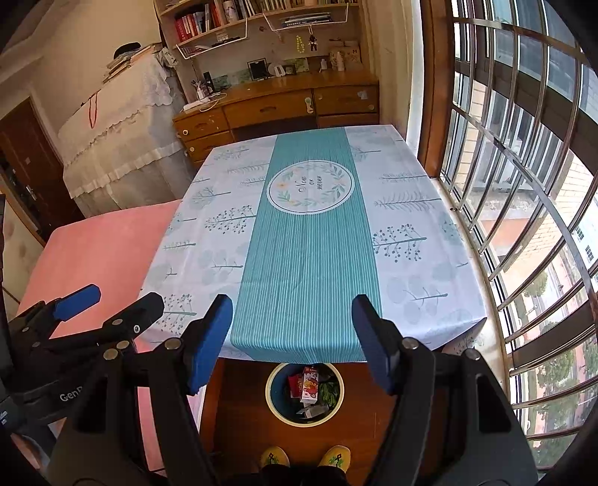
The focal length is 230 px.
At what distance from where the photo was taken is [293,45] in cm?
119.4

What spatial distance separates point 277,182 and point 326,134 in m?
0.284

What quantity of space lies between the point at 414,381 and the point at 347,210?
1.406 ft

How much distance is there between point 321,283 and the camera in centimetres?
37.6

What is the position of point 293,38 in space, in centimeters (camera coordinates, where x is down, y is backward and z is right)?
(-136.5, -115.5, 0.6)

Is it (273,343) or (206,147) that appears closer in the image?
(273,343)

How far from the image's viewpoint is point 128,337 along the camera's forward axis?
0.100 metres

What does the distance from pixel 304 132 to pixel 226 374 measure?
104.2cm

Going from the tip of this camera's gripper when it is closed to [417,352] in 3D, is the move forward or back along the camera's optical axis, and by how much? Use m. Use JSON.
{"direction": "back", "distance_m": 0.055}

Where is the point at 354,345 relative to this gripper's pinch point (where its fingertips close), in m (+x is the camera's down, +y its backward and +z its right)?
(0.124, -0.173, 0.090)

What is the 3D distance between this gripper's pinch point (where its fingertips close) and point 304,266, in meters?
0.275

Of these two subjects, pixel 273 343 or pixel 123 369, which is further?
pixel 273 343

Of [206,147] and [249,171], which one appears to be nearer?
[249,171]

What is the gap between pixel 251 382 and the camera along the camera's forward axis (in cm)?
83.1

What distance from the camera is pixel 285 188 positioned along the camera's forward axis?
557 mm

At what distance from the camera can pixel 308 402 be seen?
63.9 centimetres

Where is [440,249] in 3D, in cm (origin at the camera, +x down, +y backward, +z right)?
(2.5, -36.5, 27.5)

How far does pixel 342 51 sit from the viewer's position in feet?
3.635

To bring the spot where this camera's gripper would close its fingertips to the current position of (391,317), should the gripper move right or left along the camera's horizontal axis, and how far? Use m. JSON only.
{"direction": "right", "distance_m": 0.149}

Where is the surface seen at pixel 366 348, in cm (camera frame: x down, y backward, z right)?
(5.5, -9.8, 3.6)

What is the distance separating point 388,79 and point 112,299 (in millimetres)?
1383

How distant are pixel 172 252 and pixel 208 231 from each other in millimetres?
105

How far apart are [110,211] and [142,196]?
487 mm

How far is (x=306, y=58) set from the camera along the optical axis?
4.136 ft

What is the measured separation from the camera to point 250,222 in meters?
0.503

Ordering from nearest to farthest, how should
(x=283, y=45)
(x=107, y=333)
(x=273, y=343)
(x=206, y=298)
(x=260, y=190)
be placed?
(x=107, y=333), (x=273, y=343), (x=206, y=298), (x=260, y=190), (x=283, y=45)

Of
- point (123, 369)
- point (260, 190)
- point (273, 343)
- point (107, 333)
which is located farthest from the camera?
point (260, 190)
